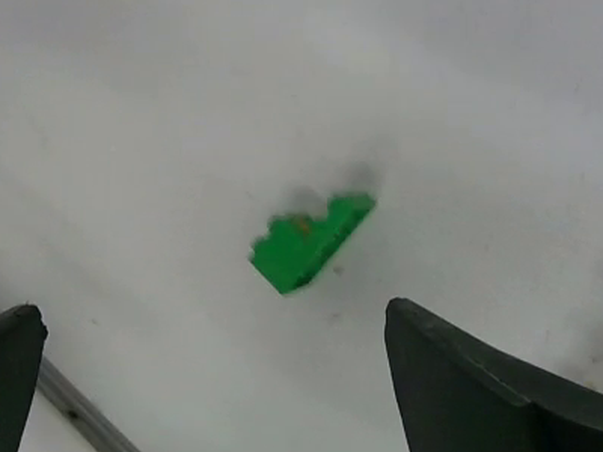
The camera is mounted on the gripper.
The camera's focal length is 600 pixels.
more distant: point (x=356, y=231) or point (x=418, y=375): point (x=356, y=231)
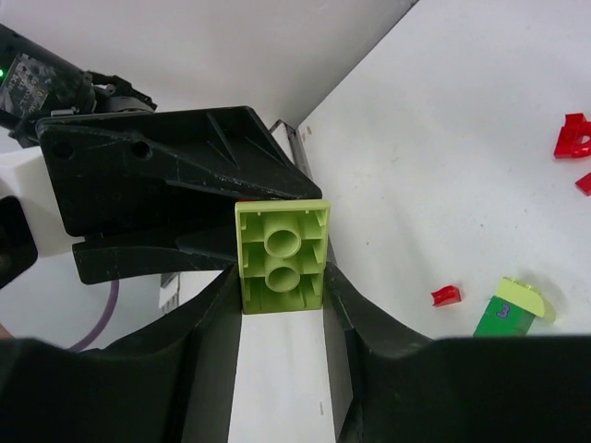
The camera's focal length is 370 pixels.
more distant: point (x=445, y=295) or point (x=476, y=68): point (x=476, y=68)
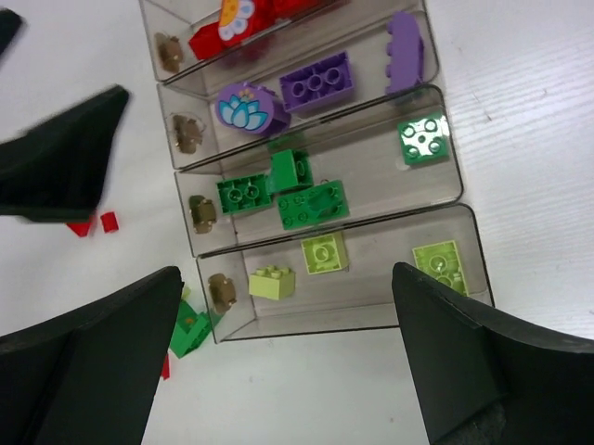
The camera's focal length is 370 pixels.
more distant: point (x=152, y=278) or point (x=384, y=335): point (x=384, y=335)
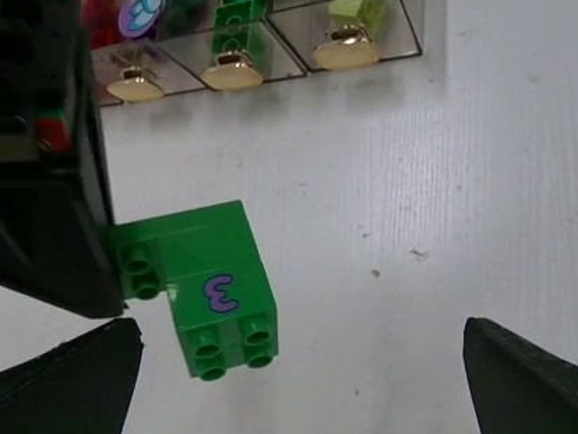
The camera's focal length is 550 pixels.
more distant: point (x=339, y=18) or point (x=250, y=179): point (x=250, y=179)
